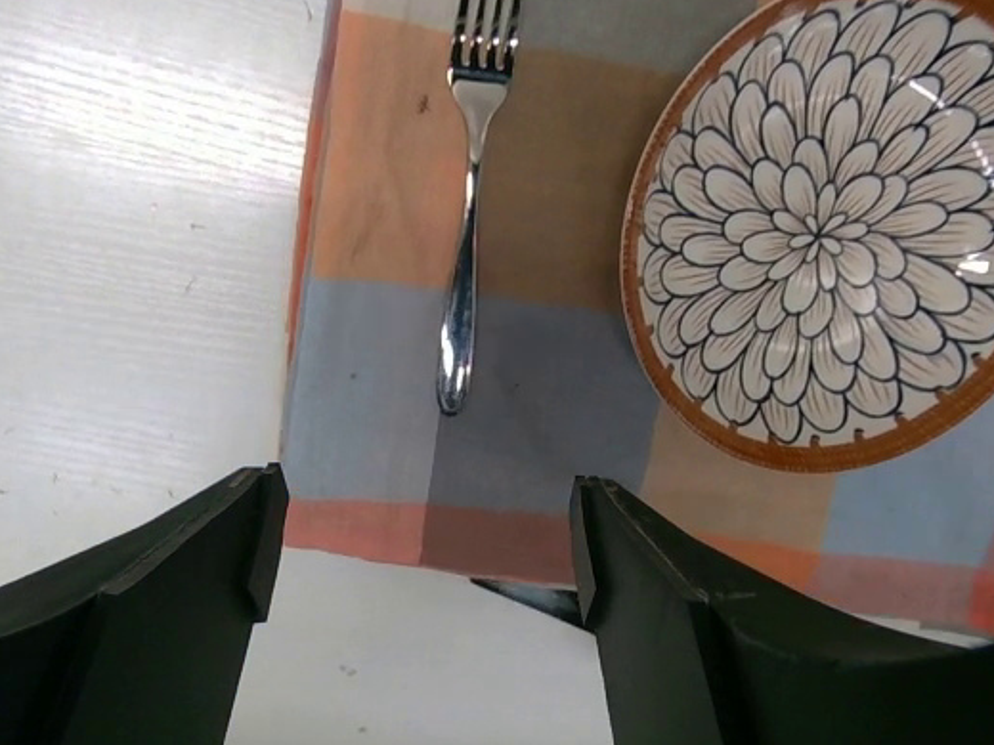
Exercise: find the lateral displacement from the fingertips to the patterned plate at (845, 266).

Right by 184 mm.

Please estimate the fingertips' distance from the fork at (480, 60).

Around 217 mm.

How far must the jaws travel forward to reach the level of the patterned plate at (845, 266)?

Around 186 mm.

Give the horizontal offset in the image from the fingertips to the cloth at (939, 533).

Right by 265 mm.

Determine the axial distance between the fingertips and the cloth at (939, 533).

Around 120 mm.

